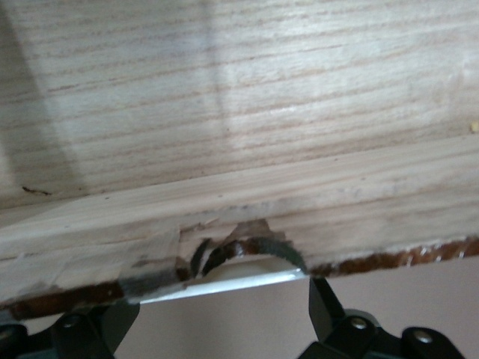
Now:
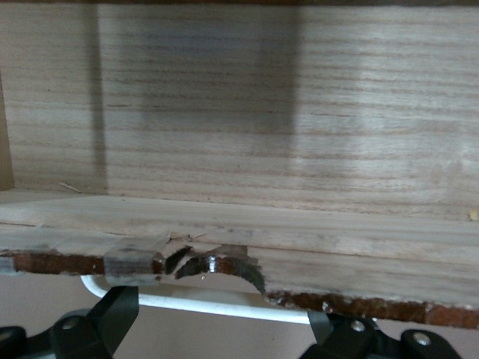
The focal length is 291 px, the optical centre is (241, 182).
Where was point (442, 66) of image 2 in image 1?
out of view
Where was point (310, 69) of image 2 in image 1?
out of view
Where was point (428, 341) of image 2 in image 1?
on the gripper
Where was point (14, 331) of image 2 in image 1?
on the gripper
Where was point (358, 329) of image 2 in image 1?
on the gripper
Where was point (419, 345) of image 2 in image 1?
on the gripper
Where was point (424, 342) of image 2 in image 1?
on the gripper
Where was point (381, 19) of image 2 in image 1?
out of view
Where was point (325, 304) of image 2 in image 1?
on the gripper
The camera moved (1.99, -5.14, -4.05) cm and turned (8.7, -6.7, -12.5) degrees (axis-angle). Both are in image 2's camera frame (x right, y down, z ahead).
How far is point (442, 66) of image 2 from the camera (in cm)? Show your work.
In image 1: out of view, so can't triangulate
Depth by eye ≈ 15.1 cm
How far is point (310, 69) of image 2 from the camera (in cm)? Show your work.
In image 1: out of view, so can't triangulate
Depth by eye ≈ 15.7 cm
